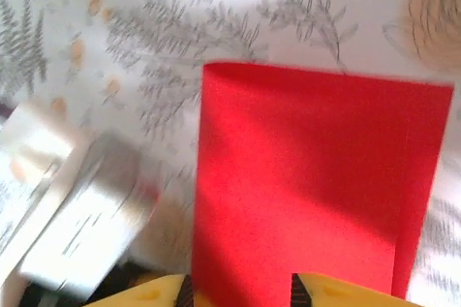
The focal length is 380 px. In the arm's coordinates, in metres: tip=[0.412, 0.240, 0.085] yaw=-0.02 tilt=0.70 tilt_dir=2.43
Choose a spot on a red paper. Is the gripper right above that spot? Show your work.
Red paper: pixel (318, 162)
Going straight down, the gripper lands at: (336, 231)
Error right in the picture ≈ -0.008 m
Error up in the picture ≈ 0.028 m
Picture right, in the arm's axes = (cos(yaw), sin(yaw)) = (cos(-0.02), sin(-0.02)) = (1.000, -0.020)
Picture up, in the arm's axes = (-sin(yaw), cos(yaw)) = (0.020, 1.000)
Move = error right * picture right + error up * picture up = -0.008 * (1.000, -0.020) + 0.028 * (0.020, 1.000) = (-0.007, 0.028) m
Goal = tip + move = (0.412, 0.240) + (-0.007, 0.028) = (0.405, 0.268) m
Distance to move = sqrt((-0.007)^2 + 0.028^2) = 0.029 m
Lined up (within 0.02 m)? 0.029 >= 0.02, so no
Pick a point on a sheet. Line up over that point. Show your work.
Sheet: pixel (94, 15)
Going straight down, the gripper lands at: (336, 231)
Error right in the picture ≈ -0.148 m
Error up in the picture ≈ 0.115 m
Picture right, in the arm's axes = (cos(yaw), sin(yaw)) = (cos(-0.02), sin(-0.02)) = (1.000, -0.020)
Picture up, in the arm's axes = (-sin(yaw), cos(yaw)) = (0.020, 1.000)
Move = error right * picture right + error up * picture up = -0.148 * (1.000, -0.020) + 0.115 * (0.020, 1.000) = (-0.146, 0.118) m
Goal = tip + move = (0.412, 0.240) + (-0.146, 0.118) = (0.266, 0.358) m
Distance to move = sqrt((-0.146)^2 + 0.118^2) = 0.188 m
Lined up to begin with (within 0.02 m)? 0.188 >= 0.02, so no
